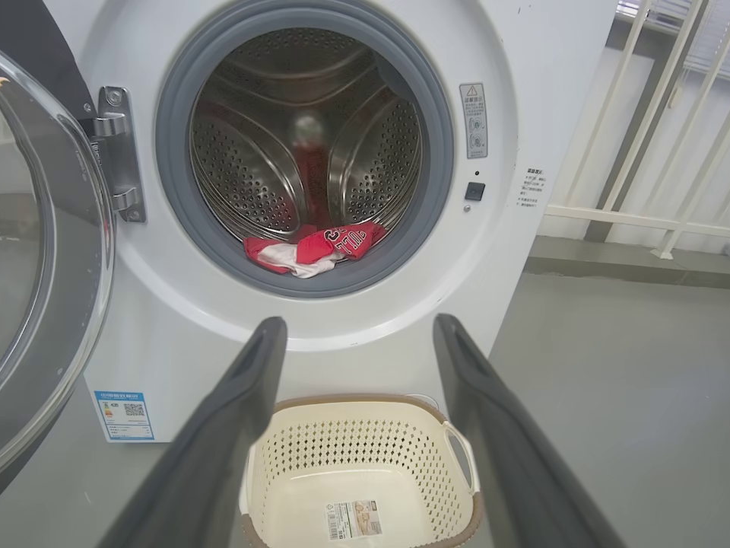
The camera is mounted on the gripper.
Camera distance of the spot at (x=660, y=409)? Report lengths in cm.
Roughly 78.7 centimeters.
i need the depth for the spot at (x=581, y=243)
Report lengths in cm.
Roughly 144.5 centimeters.
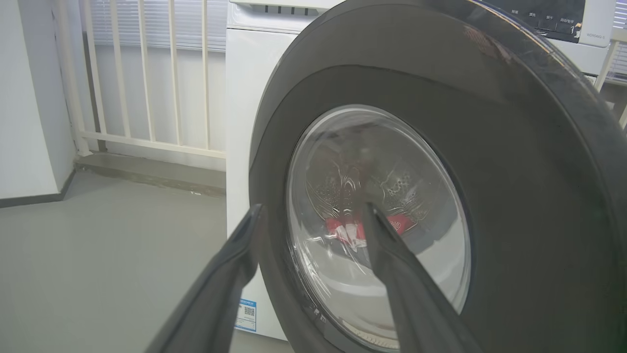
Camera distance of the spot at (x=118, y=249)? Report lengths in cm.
Roughly 86.2 centimeters.
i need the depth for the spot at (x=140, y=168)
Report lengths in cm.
Roughly 136.5 centimeters.
